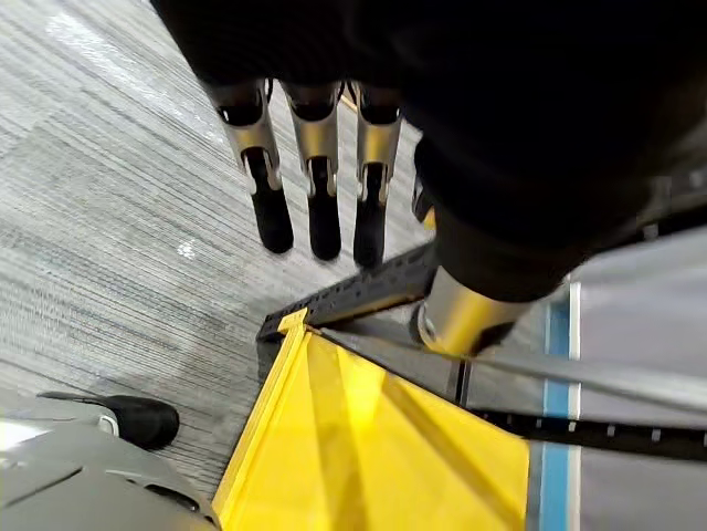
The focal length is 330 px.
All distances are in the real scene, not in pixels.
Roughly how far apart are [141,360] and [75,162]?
1.103 ft

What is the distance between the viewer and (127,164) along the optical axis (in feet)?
1.857

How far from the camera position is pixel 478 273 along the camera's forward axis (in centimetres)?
9.3

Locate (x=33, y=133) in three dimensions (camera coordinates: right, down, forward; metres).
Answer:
(-0.517, -0.221, 0.514)

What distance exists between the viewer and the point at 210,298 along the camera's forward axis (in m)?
0.583

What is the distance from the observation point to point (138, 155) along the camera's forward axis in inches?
22.81

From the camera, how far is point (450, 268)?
0.099m

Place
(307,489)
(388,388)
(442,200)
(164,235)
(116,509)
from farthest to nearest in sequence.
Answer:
(164,235)
(388,388)
(307,489)
(116,509)
(442,200)

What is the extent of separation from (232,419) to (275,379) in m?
0.206

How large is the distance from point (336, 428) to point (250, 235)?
1.338 ft

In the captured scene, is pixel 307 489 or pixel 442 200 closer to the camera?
pixel 442 200

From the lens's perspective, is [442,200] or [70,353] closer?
[442,200]

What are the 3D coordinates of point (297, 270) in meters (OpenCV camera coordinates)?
(-0.135, -0.008, 0.688)

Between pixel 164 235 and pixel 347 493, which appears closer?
pixel 347 493

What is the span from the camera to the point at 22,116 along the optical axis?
512 millimetres

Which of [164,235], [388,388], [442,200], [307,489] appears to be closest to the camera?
[442,200]

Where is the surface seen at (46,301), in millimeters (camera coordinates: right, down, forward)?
(-450, 39, 470)

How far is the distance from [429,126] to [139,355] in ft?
1.928

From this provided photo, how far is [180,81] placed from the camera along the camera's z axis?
0.656m

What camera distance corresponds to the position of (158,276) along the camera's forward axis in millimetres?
545

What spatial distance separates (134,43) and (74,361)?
1.914ft

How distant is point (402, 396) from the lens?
1.537 ft

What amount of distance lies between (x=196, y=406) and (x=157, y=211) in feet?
1.091
